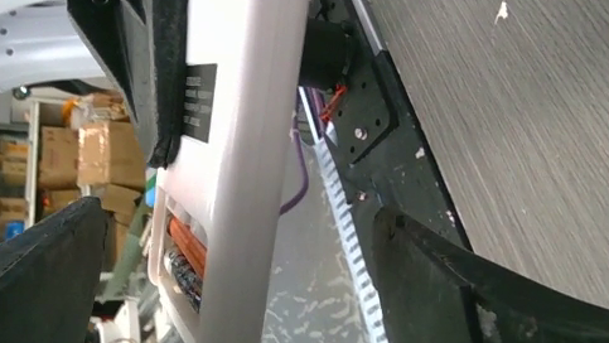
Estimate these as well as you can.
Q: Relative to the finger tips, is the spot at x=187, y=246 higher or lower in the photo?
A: lower
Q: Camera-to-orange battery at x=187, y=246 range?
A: ~0.129 m
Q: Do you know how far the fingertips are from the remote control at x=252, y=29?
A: ~0.059 m
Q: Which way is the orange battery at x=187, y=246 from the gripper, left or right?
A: left
